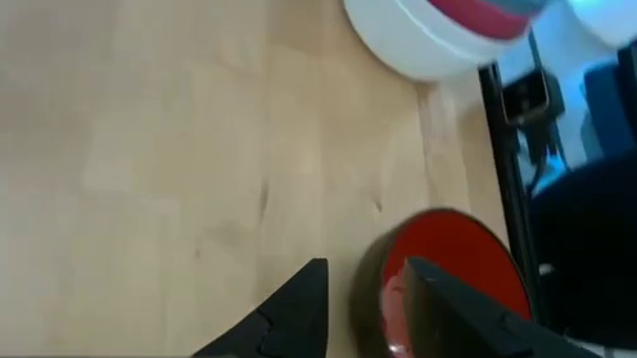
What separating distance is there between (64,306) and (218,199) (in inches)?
3.73

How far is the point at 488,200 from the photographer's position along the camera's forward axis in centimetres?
37.9

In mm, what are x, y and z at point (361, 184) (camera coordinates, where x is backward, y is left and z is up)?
(-307, -32, -4)

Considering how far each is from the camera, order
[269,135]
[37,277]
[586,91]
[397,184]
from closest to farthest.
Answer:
1. [37,277]
2. [269,135]
3. [397,184]
4. [586,91]

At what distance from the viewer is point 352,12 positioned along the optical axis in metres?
0.342

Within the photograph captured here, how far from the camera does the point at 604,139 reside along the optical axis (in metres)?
1.215

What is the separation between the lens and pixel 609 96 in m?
1.253

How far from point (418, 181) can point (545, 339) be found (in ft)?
0.921

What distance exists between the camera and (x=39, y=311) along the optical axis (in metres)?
0.184

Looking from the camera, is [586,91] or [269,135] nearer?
[269,135]

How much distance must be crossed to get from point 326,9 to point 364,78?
2.60 inches

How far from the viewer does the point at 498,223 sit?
375 millimetres

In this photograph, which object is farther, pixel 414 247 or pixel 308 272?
pixel 414 247

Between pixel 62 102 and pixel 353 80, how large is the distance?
20.7 cm

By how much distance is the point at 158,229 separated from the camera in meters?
0.223

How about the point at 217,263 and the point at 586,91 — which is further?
the point at 586,91

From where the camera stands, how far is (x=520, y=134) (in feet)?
1.300

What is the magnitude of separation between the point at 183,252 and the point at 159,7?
0.160 m

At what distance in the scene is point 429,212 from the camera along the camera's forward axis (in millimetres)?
235

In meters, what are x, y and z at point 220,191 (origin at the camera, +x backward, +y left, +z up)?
(-0.249, 0.059, -0.008)

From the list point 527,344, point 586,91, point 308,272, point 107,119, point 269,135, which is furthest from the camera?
point 586,91

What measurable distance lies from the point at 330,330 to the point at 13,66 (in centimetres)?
22.7

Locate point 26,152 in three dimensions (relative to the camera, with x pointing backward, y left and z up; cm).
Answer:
(-20.4, 14.4, 1.3)
